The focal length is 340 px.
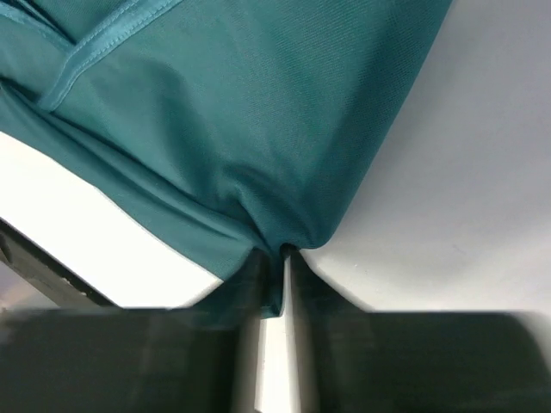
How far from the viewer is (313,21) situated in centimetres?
10.1

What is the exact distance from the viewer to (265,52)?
11.7 cm

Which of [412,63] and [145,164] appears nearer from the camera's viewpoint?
[412,63]

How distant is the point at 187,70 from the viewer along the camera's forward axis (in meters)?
0.139

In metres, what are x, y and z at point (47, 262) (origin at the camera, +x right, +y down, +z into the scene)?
(-0.281, 0.069, 0.407)

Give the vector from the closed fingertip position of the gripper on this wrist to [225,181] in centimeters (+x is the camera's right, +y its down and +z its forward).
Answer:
(-2.3, -2.8, 0.4)

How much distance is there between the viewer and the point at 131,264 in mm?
304

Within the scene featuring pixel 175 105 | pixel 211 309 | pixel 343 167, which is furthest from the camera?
pixel 175 105

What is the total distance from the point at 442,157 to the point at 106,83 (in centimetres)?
15.5

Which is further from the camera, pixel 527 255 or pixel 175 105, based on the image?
pixel 175 105

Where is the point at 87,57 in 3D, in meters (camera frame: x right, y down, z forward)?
(-0.092, -0.073, 0.162)

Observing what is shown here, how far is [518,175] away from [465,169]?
15 mm

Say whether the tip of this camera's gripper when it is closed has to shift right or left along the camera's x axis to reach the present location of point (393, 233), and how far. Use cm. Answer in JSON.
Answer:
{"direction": "right", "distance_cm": 4.8}

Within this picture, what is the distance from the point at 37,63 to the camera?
18.2 cm

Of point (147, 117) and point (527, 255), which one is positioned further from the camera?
point (147, 117)

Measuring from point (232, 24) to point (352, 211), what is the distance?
0.084 m

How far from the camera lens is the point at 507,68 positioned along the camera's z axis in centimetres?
8.8

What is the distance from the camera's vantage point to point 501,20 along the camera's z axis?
0.274 ft

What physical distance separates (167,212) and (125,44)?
0.081 meters

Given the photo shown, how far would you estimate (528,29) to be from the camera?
0.082m

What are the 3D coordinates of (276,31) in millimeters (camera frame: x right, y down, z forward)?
(0, -57, 110)

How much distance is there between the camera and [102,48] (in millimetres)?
154

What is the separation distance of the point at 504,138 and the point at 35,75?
0.229 m

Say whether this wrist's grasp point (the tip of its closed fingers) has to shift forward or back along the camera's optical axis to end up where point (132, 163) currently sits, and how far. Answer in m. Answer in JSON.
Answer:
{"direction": "forward", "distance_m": 0.029}

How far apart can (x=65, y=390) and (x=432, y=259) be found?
0.132 meters

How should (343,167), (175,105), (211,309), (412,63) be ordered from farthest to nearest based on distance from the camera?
(175,105), (343,167), (412,63), (211,309)

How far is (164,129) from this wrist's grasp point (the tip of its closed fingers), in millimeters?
75
